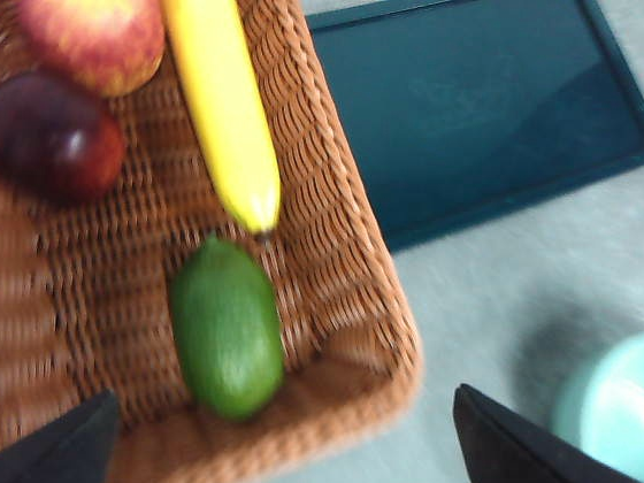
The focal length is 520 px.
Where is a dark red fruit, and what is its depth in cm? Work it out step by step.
Pixel: (50, 131)
Endpoints: (21, 187), (81, 91)
Apparent size = √((81 - 21)² + (187 - 91)²) = 113 px
Physical size ≈ 5.2 cm
Distance = focal length · physical size / apparent size = 520 · 5.2 / 113 = 23.9 cm
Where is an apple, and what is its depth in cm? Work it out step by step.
Pixel: (94, 40)
Endpoints: (38, 48), (163, 48)
Apparent size = 163 - 38 = 125 px
Physical size ≈ 5.9 cm
Distance = focal length · physical size / apparent size = 520 · 5.9 / 125 = 24.5 cm
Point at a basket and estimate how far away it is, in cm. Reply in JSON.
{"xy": [360, 294], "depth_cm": 25.9}
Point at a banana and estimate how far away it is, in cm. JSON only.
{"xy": [222, 109], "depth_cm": 26.6}
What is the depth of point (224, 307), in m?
0.237
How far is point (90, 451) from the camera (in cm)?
10.8
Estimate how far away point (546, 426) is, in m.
0.314
